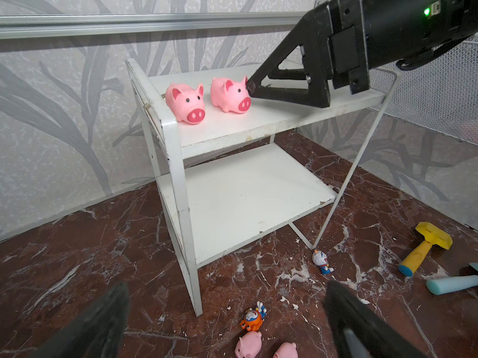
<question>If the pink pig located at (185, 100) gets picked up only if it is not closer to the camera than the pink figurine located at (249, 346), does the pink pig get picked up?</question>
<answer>no</answer>
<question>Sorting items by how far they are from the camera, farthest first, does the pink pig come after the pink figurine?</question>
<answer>yes</answer>
